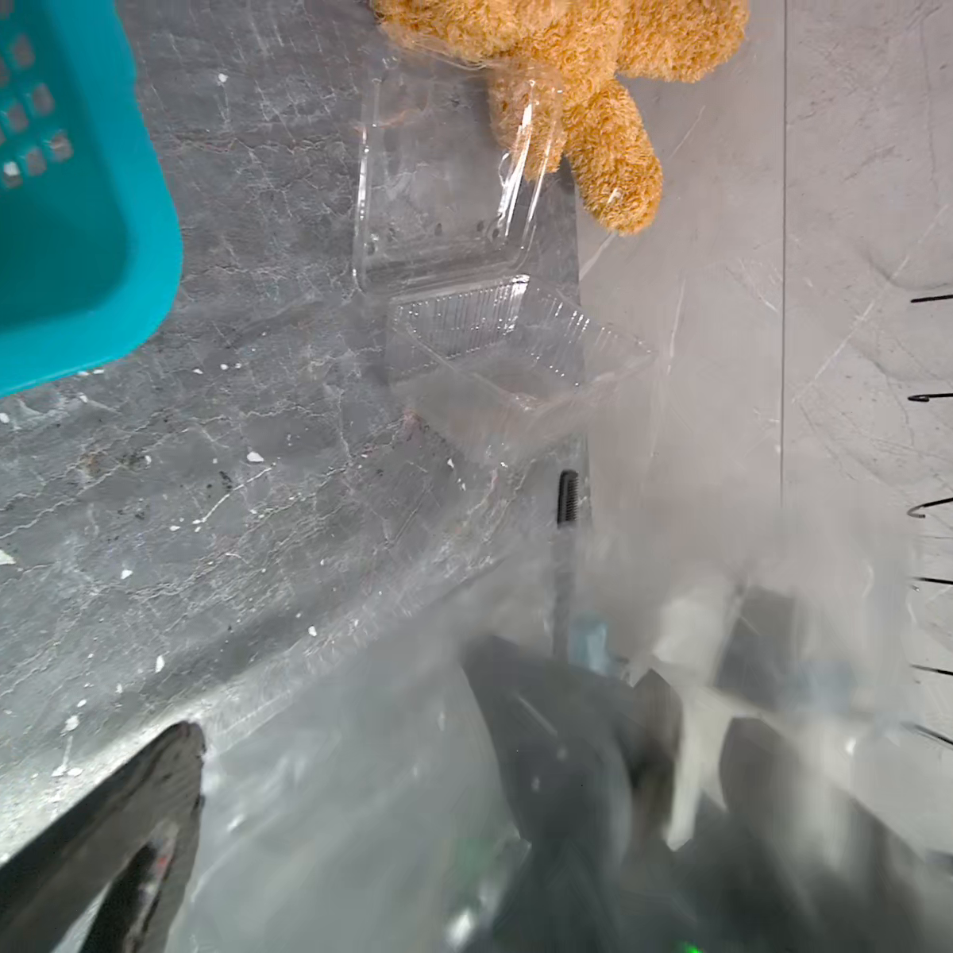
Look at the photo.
- end effector tip to the teal basket located at column 41, row 104 distance: 180 millimeters
- lens-to-brown teddy bear located at column 592, row 41 distance: 383 millimeters
- Hand cam up/down from the gripper axis for the brown teddy bear located at column 592, row 41: up
- the brown teddy bear located at column 592, row 41 lateral offset from the jaws: right by 91 millimeters
